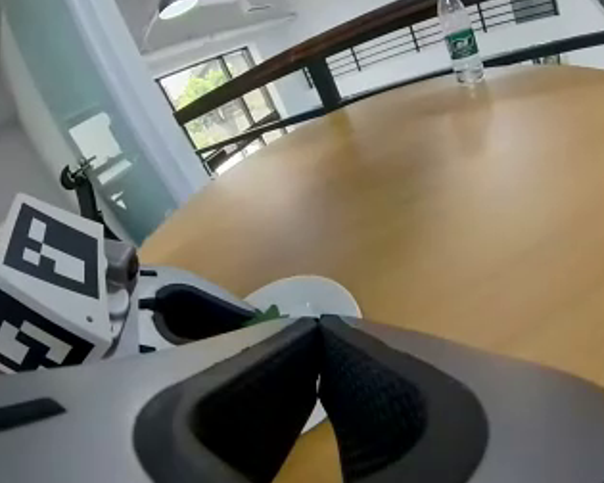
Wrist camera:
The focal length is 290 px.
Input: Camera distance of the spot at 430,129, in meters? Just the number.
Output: 0.431
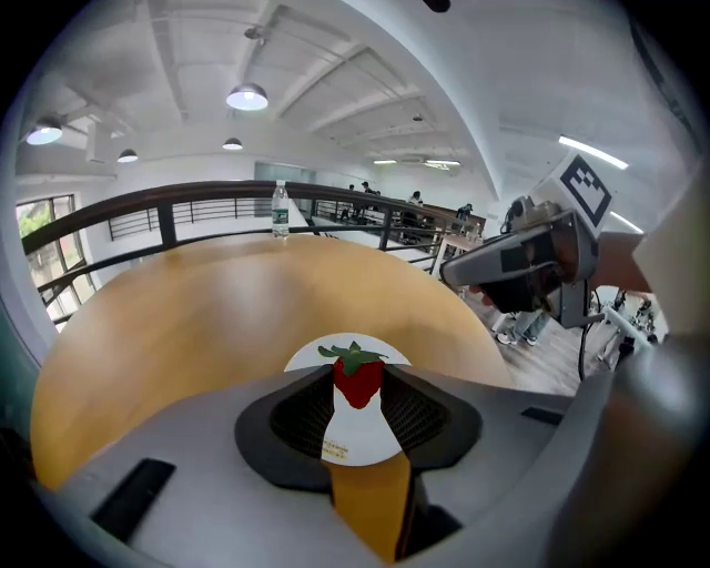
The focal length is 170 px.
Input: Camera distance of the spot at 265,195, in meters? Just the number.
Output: 0.659
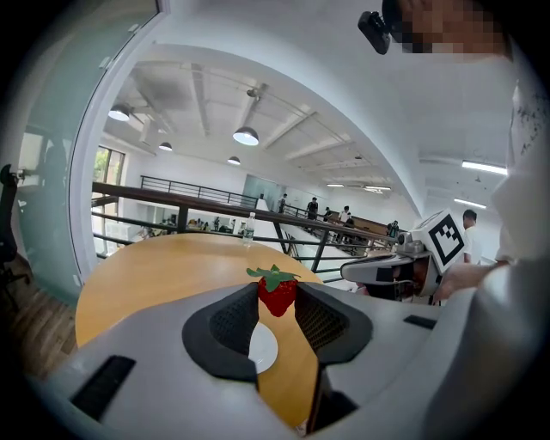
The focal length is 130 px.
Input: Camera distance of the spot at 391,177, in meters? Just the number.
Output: 1.953
